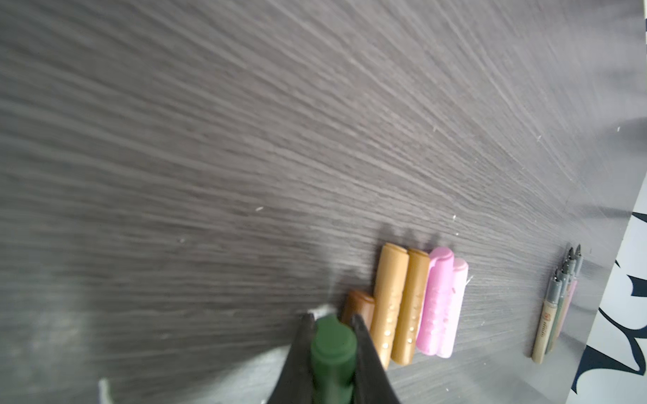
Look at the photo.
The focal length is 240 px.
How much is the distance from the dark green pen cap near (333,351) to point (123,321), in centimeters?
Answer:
approx 5.8 cm
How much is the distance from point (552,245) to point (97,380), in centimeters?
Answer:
approx 36.7 cm
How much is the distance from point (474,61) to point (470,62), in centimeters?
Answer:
approx 0.4 cm
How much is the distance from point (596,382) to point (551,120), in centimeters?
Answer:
approx 76.3 cm
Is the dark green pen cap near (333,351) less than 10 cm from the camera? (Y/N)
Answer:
Y
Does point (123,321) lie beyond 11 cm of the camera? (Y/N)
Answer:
N
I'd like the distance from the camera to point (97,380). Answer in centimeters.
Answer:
Point (97,380) sits about 6.8 cm away.
